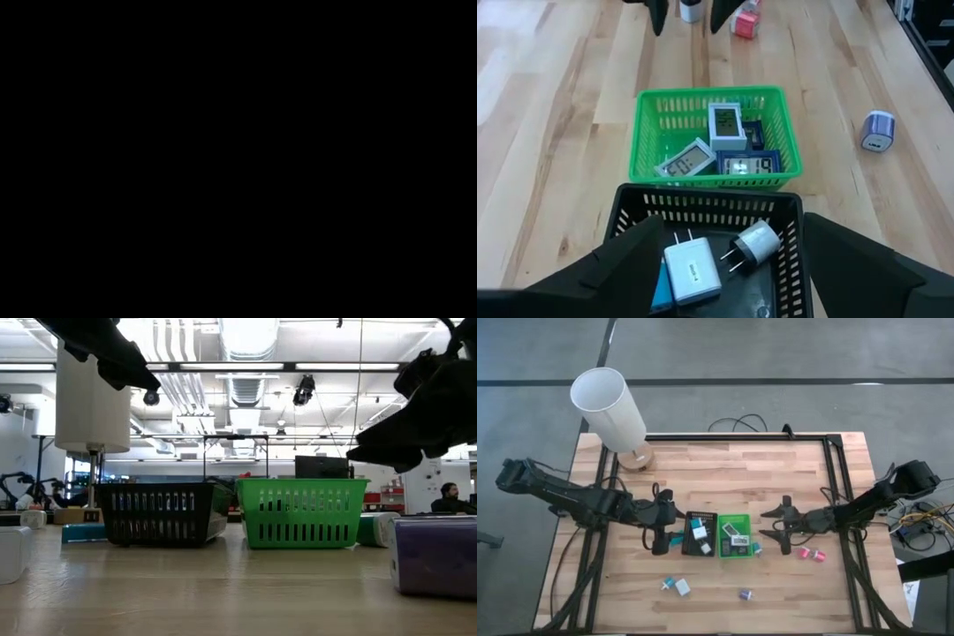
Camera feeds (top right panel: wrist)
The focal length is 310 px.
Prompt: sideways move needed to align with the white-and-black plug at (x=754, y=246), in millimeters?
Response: Right 28 mm

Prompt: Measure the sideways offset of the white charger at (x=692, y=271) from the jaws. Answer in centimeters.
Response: Left 2.2 cm

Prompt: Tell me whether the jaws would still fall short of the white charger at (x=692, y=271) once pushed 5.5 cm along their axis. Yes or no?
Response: Yes

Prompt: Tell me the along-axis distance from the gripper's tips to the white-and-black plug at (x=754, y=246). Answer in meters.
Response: 0.121 m

